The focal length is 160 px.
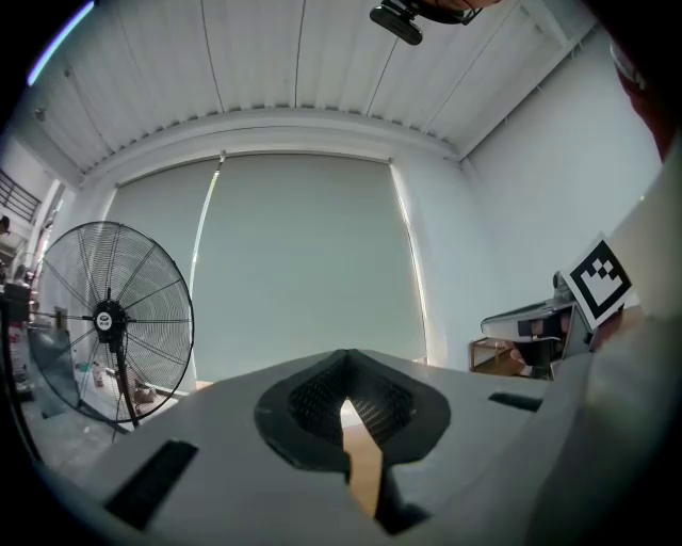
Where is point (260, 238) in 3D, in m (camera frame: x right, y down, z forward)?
(-0.583, -0.237, 1.069)

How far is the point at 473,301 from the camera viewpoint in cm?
113.7

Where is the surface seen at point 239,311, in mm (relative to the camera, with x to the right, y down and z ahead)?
(-665, 261, 925)

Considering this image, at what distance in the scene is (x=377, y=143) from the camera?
1.349 m

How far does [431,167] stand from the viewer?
1.449 meters

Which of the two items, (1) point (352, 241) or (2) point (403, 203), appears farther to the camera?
(2) point (403, 203)

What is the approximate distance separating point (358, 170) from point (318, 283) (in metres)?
1.177

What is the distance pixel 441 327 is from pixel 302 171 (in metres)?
1.728

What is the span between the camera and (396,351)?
1.088m

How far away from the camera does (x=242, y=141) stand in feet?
3.627

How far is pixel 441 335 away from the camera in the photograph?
1.043 m

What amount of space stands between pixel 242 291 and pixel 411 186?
1.632m

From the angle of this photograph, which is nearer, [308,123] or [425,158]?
[308,123]

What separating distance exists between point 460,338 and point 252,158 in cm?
237.4

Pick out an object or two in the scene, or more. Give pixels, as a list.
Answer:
- table [364, 470]

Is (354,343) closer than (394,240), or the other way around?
(354,343)

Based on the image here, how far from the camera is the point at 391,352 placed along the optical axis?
1078 mm

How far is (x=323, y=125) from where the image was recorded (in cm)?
120.2
